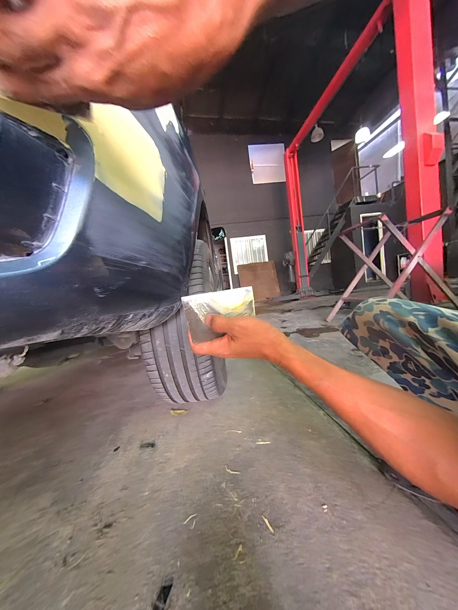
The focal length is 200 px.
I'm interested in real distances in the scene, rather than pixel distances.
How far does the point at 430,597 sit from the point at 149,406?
3.033 feet

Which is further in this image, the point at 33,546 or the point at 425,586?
the point at 33,546

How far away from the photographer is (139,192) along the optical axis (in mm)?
334

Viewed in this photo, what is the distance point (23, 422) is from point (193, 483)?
941 millimetres

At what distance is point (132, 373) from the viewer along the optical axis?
55.36 inches

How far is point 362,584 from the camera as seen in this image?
12.92 inches

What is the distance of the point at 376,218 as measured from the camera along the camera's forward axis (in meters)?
1.802

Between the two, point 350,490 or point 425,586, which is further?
point 350,490

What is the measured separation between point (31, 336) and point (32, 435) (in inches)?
36.42

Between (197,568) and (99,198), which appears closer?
(99,198)

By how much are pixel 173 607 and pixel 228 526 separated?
0.134m

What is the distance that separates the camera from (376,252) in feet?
7.521

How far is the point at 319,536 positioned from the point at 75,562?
480 mm

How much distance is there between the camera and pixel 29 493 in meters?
0.569

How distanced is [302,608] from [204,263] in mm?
794

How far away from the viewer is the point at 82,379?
139.2 cm

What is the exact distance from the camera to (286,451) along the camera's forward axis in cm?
60.0

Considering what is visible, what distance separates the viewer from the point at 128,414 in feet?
2.950

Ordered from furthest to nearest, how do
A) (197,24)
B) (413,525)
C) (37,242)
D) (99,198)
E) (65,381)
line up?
1. (65,381)
2. (413,525)
3. (99,198)
4. (37,242)
5. (197,24)

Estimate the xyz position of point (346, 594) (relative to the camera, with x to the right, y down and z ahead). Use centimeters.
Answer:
(18.4, 45.1, 31.9)

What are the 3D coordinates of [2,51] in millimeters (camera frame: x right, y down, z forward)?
(-152, -170, 137)

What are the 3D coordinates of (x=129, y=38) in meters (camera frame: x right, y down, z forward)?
(-0.065, -0.175, 0.134)

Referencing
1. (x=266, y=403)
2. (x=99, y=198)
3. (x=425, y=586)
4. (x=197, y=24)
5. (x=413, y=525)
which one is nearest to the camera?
(x=197, y=24)
